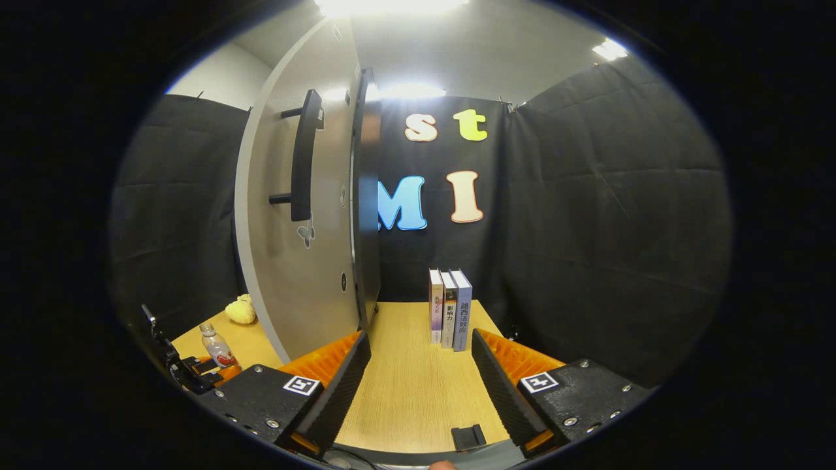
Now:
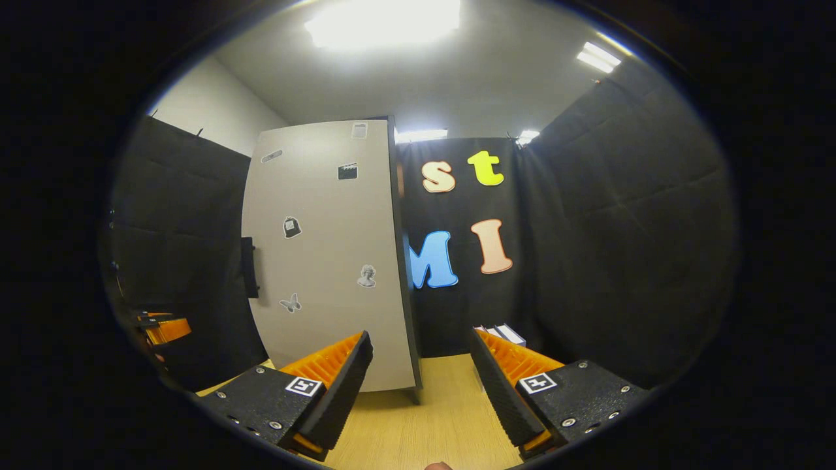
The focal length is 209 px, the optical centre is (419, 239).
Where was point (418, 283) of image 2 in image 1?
[388, 224]
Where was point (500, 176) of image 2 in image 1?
[484, 133]
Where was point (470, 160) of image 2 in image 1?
[456, 116]
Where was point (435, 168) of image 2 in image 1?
[420, 120]
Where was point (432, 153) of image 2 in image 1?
[419, 106]
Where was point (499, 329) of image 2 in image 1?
[452, 274]
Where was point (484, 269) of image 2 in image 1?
[455, 217]
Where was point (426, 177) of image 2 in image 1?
[408, 127]
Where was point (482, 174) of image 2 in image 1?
[466, 130]
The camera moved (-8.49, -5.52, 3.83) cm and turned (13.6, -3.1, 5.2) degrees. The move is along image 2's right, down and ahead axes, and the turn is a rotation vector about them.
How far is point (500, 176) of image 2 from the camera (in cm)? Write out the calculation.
Same point in image 1: (484, 133)
Lens distortion: too large to triangulate
Depth ≈ 104.5 cm
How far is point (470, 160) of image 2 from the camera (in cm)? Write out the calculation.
Same point in image 1: (456, 116)
Lens distortion: too large to triangulate
Depth ≈ 108.7 cm
